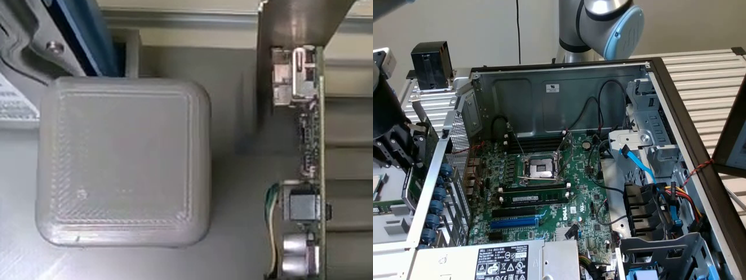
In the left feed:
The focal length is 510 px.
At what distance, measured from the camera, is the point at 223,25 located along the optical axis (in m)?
0.246

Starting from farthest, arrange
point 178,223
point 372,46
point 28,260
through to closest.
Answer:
point 372,46 > point 28,260 > point 178,223

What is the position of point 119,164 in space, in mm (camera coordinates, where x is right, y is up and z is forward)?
(-11, -4, 84)

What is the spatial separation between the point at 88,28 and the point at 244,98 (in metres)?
0.096

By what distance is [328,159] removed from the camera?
230 millimetres

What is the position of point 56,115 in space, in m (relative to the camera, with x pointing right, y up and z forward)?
(-0.021, 0.004, 0.087)

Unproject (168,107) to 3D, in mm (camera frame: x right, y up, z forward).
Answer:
(-3, 5, 85)

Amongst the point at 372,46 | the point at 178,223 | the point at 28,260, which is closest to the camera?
the point at 178,223

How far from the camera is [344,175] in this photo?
0.228m

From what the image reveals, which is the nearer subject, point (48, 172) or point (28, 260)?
point (48, 172)

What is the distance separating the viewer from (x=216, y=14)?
24.7 centimetres

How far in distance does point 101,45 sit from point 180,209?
0.098m

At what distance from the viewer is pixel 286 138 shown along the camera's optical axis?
0.226 metres

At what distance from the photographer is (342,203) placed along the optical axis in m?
0.225

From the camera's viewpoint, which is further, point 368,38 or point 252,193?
point 368,38

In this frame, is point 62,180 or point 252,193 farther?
point 252,193

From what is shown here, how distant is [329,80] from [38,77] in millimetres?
137

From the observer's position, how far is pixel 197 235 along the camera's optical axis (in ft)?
0.273

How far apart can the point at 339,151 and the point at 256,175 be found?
4.2 cm

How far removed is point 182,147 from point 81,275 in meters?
0.149

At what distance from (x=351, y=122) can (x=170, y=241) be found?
17.1cm

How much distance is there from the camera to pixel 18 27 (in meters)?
0.127

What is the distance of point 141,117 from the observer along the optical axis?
8.5 cm
